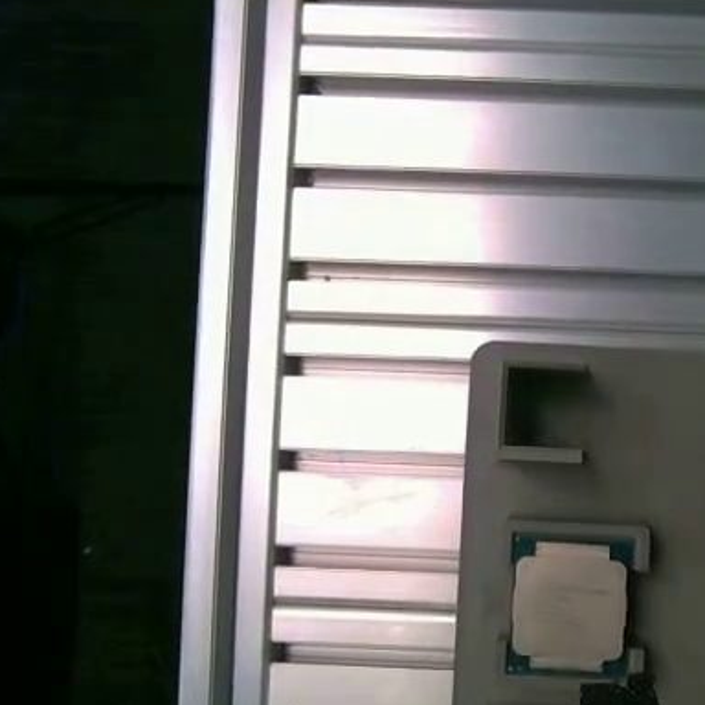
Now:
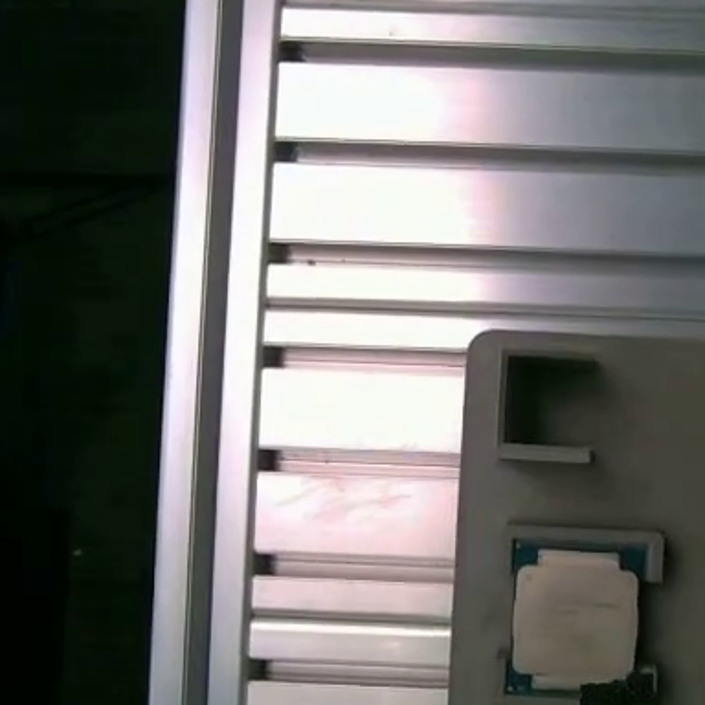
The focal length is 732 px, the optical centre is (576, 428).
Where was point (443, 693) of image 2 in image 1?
[449, 674]
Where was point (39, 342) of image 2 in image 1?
[50, 345]
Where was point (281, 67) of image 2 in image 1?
[300, 99]
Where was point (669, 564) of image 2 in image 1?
[654, 555]
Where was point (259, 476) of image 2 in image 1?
[280, 475]
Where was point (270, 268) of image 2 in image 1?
[290, 284]
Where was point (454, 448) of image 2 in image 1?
[458, 449]
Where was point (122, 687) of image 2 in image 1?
[131, 682]
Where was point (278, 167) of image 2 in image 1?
[297, 191]
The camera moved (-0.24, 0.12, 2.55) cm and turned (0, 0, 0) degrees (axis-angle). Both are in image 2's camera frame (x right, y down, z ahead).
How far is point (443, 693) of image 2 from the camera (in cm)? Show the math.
Match in image 1: (449, 674)
Lens distortion: small
Corrected for the turn = (449, 674) rotated by (0, 0, 0) degrees = (449, 674)
Shift in y = 674 − 693 = -19 px
Pixels from centre = 674 − 428 = 246 px
Depth = (focal length × move down − pixels from centre × move ahead) / shift = (732 × 0.12 − 246 × 2.55) / (-19) = (87.84 − 627.3) / (-19) = -539.46 / (-19) = 28.4 cm
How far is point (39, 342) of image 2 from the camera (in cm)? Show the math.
Match in image 1: (50, 345)
Lens distortion: too large to triangulate
Depth ≈ 110.8 cm
